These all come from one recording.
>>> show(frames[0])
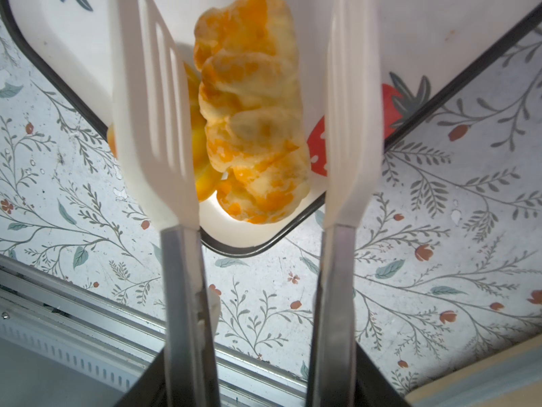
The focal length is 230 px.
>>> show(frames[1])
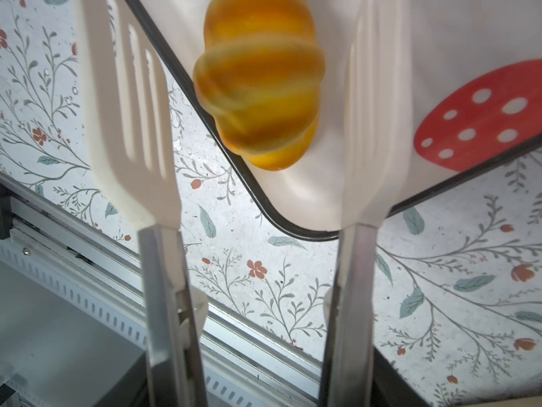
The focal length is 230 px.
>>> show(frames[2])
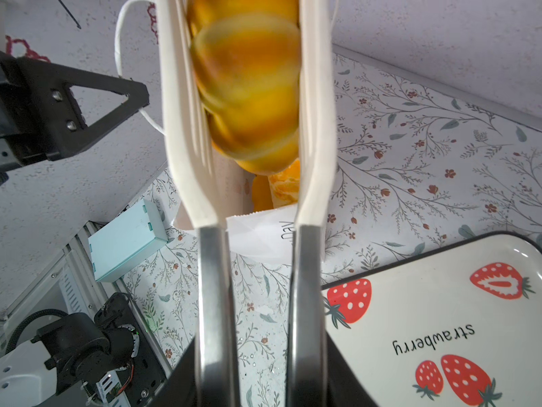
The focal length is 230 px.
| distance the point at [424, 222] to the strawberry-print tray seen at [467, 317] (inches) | 5.3 |
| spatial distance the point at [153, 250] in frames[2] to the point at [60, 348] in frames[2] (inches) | 8.0 |
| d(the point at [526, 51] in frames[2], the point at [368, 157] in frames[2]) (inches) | 10.7 |
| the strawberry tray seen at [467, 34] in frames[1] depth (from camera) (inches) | 4.5 |
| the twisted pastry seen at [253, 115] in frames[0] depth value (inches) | 4.5 |
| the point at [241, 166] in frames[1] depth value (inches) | 6.0 |
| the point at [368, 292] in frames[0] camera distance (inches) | 7.4 |
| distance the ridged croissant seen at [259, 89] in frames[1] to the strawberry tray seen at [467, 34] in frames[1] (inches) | 4.3 |
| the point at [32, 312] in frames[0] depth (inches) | 10.8 |
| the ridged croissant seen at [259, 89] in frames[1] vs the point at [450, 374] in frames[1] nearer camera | ridged croissant seen at [259, 89] in frames[1] |
